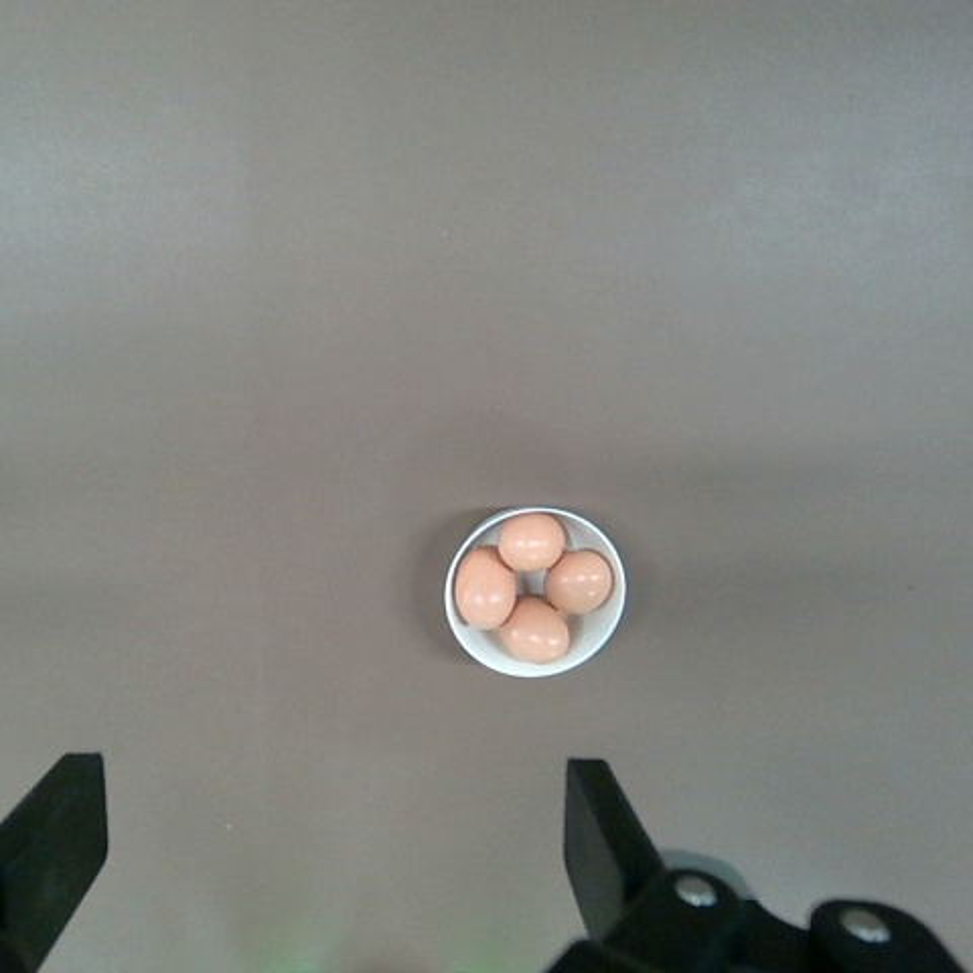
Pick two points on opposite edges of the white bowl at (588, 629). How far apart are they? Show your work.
Actual span ≈ 11.9 cm
Edge pixels: (444, 591), (625, 591)
Apparent span = 625 − 444 = 181 px
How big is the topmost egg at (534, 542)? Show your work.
Actual span ≈ 4.2 cm
Edge pixels: (499, 542), (564, 542)
Apparent span = 564 − 499 = 65 px
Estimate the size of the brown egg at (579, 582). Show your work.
Actual span ≈ 4.2 cm
Edge pixels: (556, 606), (602, 560)
Apparent span = √((602 − 556)² + (606 − 560)²) = 65 px
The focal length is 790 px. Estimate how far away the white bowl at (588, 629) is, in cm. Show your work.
Depth = focal length × actual span ÷ apparent span = 790 × 11.9 ÷ 181 = 51.9 cm
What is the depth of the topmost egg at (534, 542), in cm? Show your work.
Depth = focal length × actual span ÷ apparent span = 790 × 4.2 ÷ 65 = 51.0 cm
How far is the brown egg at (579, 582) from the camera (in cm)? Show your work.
Depth = focal length × actual span ÷ apparent span = 790 × 4.2 ÷ 65 = 51.0 cm
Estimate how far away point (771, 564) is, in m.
0.558
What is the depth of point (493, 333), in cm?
52.0
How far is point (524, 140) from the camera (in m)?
0.492
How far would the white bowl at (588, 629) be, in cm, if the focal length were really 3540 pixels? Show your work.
Depth = focal length × actual span ÷ apparent span = 3540 × 11.9 ÷ 181 = 232.7 cm
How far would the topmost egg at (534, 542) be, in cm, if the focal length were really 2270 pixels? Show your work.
Depth = focal length × actual span ÷ apparent span = 2270 × 4.2 ÷ 65 = 146.7 cm
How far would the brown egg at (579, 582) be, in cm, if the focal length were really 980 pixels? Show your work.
Depth = focal length × actual span ÷ apparent span = 980 × 4.2 ÷ 65 = 63.3 cm
